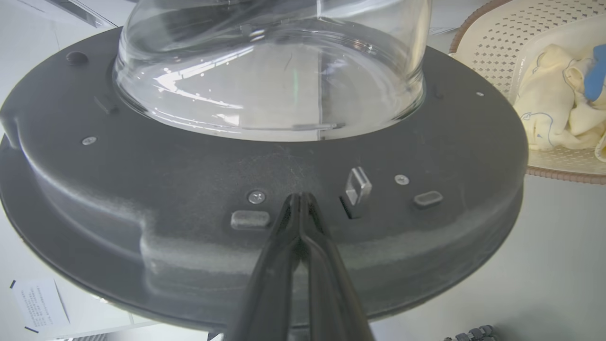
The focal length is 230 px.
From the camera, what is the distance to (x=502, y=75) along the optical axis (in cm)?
42.8

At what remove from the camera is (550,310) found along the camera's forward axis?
0.39 m

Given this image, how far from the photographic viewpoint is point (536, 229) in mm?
413

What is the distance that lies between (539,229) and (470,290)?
0.22m

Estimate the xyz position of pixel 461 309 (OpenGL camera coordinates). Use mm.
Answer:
(387, -339, -554)

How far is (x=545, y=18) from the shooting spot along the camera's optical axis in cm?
32.2

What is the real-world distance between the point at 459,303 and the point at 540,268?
219mm

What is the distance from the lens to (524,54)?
1.315 feet

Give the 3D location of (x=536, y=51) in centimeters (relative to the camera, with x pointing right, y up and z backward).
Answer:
(40.9, 20.5, -38.7)

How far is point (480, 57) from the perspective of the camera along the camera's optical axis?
41.0 centimetres

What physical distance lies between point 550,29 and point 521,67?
0.09m

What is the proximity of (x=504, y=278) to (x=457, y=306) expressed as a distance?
16.1cm

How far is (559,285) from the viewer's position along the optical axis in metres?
0.38

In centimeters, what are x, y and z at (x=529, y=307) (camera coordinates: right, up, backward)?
(42.9, -26.0, -41.9)

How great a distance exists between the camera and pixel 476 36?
38.5 cm

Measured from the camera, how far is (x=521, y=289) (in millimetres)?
434
